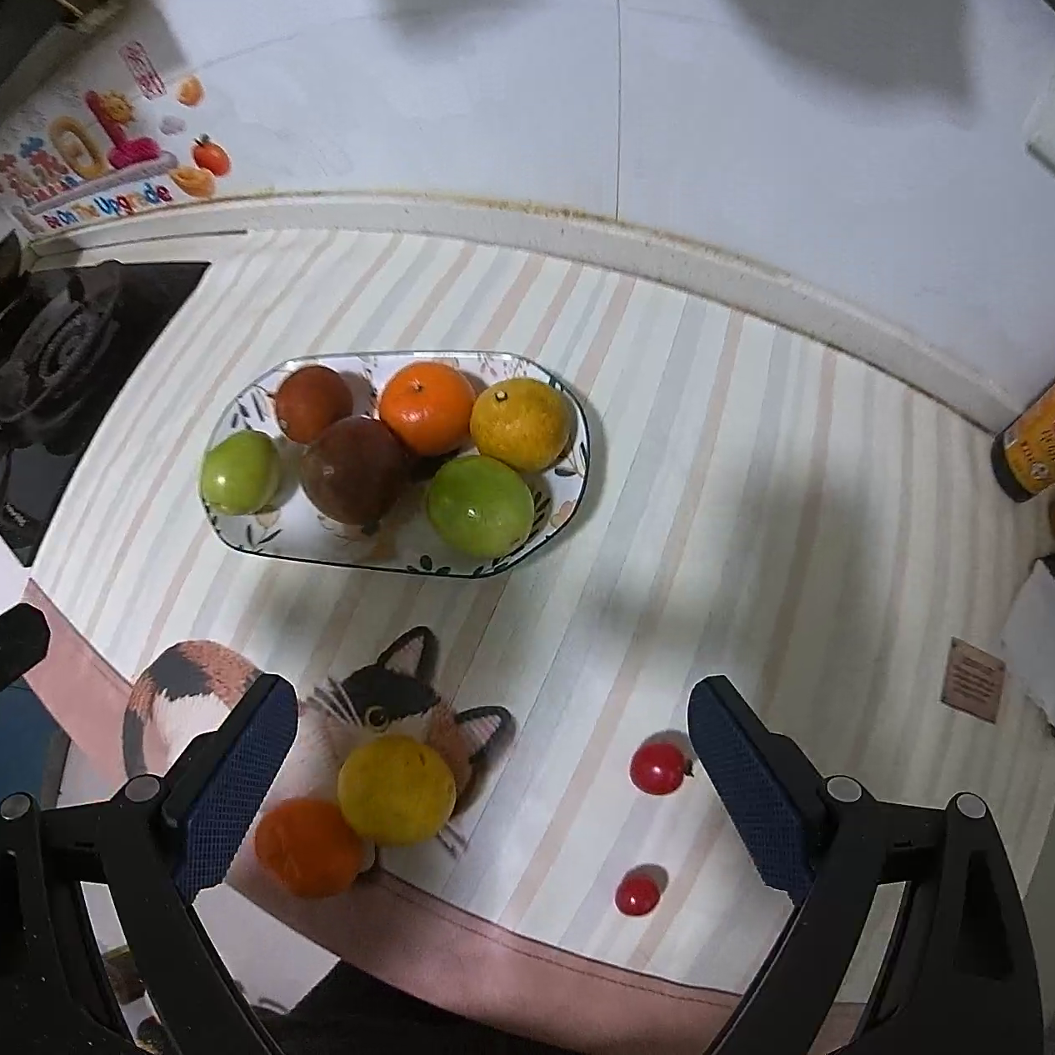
In this gripper camera view, is the green fruit at (477, 503) too wide to fit between fingers that open to 100 mm?
(A) No (B) Yes
-> (A) No
Assess: is the yellow fruit at (519, 417) narrow enough for a finger spread of 100 mm?
(A) Yes (B) No
-> (A) Yes
the spot where the yellow fruit at (519, 417) is: what camera-relative move (left/right, up/down, forward/back) gets the orange fruit at (427, 402) there?
(A) left: 54 mm / down: 15 mm / back: 21 mm (B) right: 54 mm / down: 15 mm / back: 21 mm
-> (B) right: 54 mm / down: 15 mm / back: 21 mm
